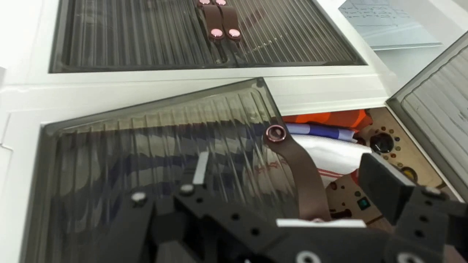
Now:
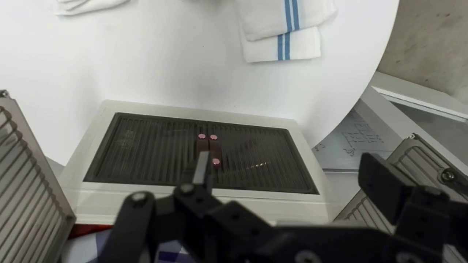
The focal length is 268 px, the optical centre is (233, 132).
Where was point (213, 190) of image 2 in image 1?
[240, 70]
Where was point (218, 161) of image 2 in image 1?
[236, 33]
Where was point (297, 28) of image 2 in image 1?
out of view
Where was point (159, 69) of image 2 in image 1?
out of view
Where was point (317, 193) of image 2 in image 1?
[365, 63]
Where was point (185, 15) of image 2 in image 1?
out of view
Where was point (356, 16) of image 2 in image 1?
out of view
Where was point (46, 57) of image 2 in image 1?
out of view
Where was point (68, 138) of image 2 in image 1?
[3, 30]
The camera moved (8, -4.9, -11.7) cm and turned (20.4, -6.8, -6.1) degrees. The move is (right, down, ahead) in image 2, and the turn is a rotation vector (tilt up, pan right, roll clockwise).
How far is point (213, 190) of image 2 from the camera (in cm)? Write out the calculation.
Same point in image 1: (240, 70)
Lens distortion: small
Without the rotation = (240, 70) rotated by (-20.4, 6.8, 6.1) degrees = (273, 169)
Shift in x = 273 - 213 = 60 px
Pixels from centre = 273 - 233 = 40 px
Depth = (focal length * move right - pixels from centre * move ahead) / shift = (268 * 8 - 40 * (-11.7)) / 60 = (2144 - (-468)) / 60 = 2612 / 60 = 43.5 cm
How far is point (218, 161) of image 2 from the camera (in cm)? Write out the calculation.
Same point in image 1: (236, 33)
Lens distortion: small
Without the rotation = (236, 33) rotated by (-20.4, 6.8, 6.1) degrees = (272, 135)
Shift in x = 272 - 218 = 54 px
Pixels from centre = 272 - 233 = 39 px
Depth = (focal length * move right - pixels from centre * move ahead) / shift = (268 * 8 - 39 * (-11.7)) / 54 = (2144 - (-456.3)) / 54 = 2600.3 / 54 = 48.2 cm
